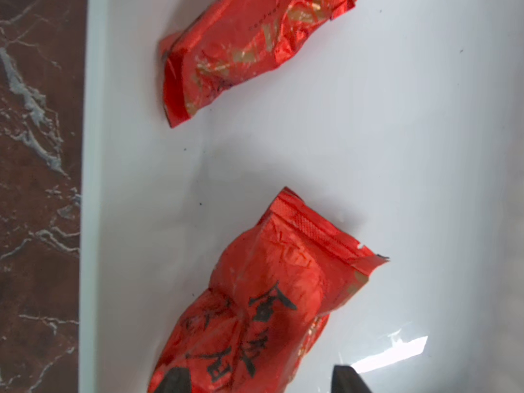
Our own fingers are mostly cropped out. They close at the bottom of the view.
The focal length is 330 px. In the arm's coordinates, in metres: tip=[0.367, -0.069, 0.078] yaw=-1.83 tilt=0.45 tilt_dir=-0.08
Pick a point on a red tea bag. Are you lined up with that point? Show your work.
Red tea bag: pixel (263, 304)
Spot straight below the gripper: (264, 348)
Offset right in the picture ≈ 0.000 m
Offset up in the picture ≈ 0.016 m
Picture right, in the arm's axes = (cos(yaw), sin(yaw)) = (cos(-1.83), sin(-1.83)) = (-0.256, -0.967)
Picture up, in the arm's axes = (-sin(yaw), cos(yaw)) = (0.967, -0.256)
Move = offset right × picture right + offset up × picture up = 0.000 × (-0.256, -0.967) + 0.016 × (0.967, -0.256) = (0.015, -0.004) m
Target = tip + move = (0.367, -0.069) + (0.015, -0.004) = (0.382, -0.073) m
Distance to move = √(0.015² + (-0.004)²) = 0.016 m
Lined up (within 0.02 m)? 0.016 < 0.02, so yes
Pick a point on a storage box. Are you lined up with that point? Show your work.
Storage box: pixel (499, 148)
Spot straight below the gripper: (264, 348)
Offset right in the picture ≈ 0.098 m
Offset up in the picture ≈ 0.067 m
Picture right, in the arm's axes = (cos(yaw), sin(yaw)) = (cos(-1.83), sin(-1.83)) = (-0.256, -0.967)
Picture up, in the arm's axes = (-sin(yaw), cos(yaw)) = (0.967, -0.256)
Move = offset right × picture right + offset up × picture up = 0.098 × (-0.256, -0.967) + 0.067 × (0.967, -0.256) = (0.040, -0.112) m
Target = tip + move = (0.367, -0.069) + (0.040, -0.112) = (0.407, -0.181) m
Distance to move = √(0.040² + (-0.112)²) = 0.119 m
Lined up (within 0.02 m)? 0.119 ≥ 0.02, so no
